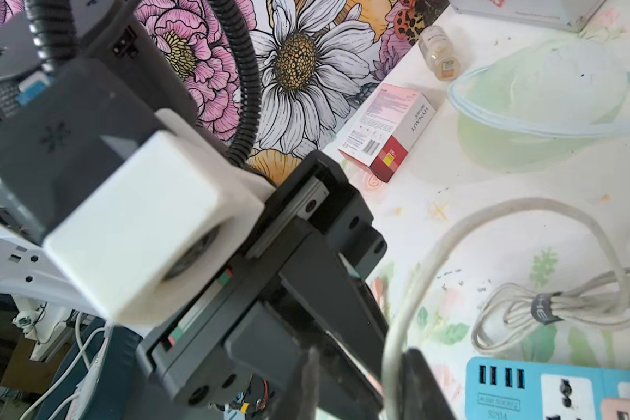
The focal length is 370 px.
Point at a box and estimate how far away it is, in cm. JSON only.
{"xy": [388, 126], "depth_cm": 54.4}
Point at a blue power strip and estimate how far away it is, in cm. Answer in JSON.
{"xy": [529, 401], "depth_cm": 28.2}
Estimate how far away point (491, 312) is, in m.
0.357
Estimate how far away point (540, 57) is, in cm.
48.9
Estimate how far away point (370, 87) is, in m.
0.782
